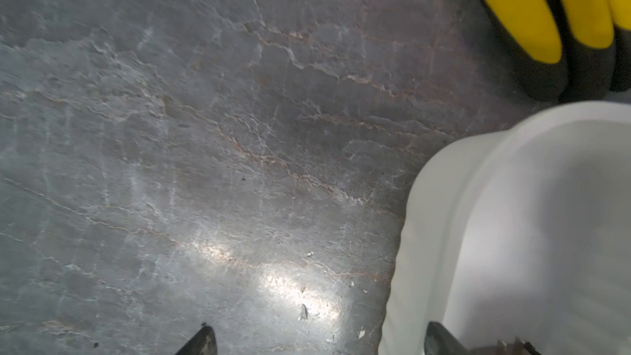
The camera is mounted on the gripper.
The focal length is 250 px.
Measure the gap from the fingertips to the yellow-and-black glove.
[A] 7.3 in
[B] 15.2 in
[A] 7.3 in
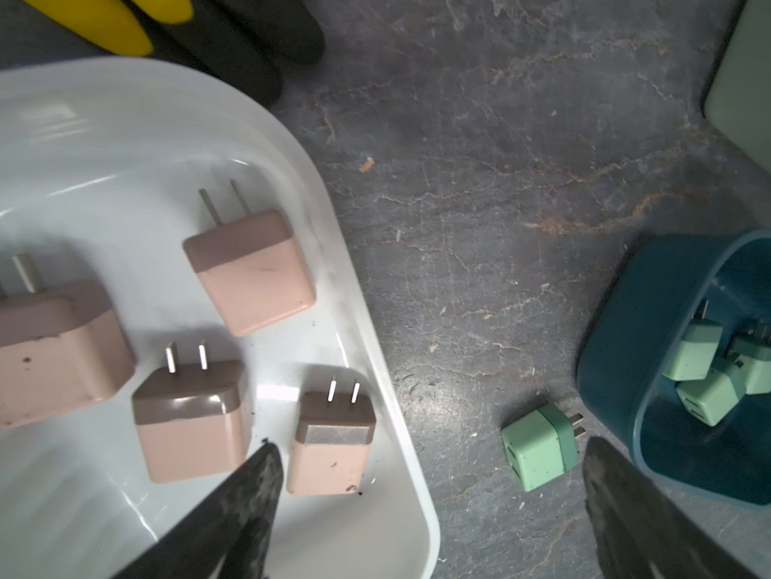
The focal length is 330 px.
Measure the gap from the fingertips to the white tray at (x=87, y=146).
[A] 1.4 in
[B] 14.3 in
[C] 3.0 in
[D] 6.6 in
[D] 6.6 in
